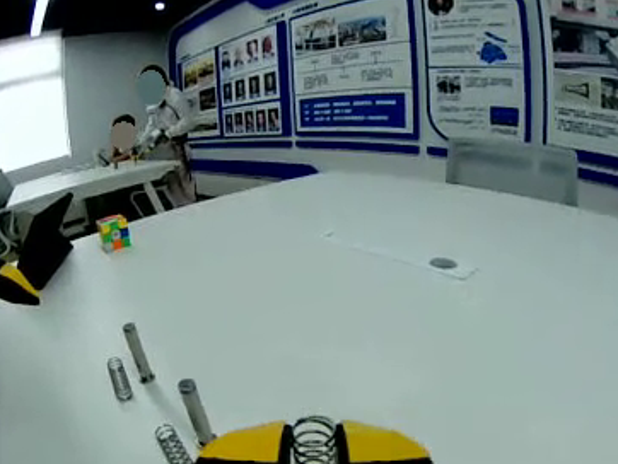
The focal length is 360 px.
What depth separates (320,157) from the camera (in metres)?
2.945

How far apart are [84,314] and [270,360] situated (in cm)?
27.0

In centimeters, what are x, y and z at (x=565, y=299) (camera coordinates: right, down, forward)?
(32.2, 8.0, 36.2)

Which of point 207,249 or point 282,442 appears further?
point 207,249

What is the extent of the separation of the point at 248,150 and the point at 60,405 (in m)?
3.538

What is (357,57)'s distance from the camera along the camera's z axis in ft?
7.834

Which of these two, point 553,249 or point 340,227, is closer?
point 553,249

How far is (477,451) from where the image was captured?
190 millimetres

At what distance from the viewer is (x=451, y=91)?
1.997 meters

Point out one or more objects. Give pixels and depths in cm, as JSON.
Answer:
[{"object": "colour cube", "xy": [113, 234], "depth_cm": 62.0}]

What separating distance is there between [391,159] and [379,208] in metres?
1.808

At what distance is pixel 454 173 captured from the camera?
3.415ft

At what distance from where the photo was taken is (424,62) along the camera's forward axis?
6.739 feet

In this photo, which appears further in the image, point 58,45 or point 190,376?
point 58,45

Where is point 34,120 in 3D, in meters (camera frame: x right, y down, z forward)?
(-3.305, -1.409, 3.268)

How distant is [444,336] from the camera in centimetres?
32.3

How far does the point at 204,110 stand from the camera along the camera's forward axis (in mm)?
3998

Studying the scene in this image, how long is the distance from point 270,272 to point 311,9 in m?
2.776
